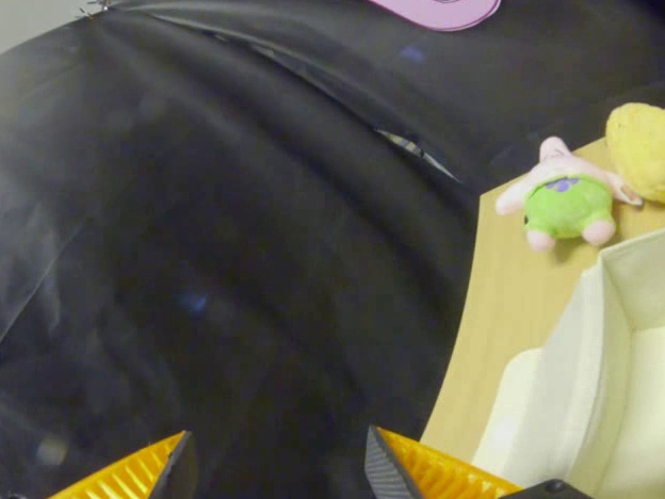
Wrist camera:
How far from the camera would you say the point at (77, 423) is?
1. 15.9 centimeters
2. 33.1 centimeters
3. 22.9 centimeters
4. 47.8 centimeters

2

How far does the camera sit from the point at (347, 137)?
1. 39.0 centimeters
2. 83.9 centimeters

2

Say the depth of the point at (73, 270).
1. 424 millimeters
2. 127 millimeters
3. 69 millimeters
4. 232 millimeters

1

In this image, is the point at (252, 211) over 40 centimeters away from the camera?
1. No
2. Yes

2

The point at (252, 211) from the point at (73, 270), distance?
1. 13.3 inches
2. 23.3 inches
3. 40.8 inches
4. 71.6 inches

1

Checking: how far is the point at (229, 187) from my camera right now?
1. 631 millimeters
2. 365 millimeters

1

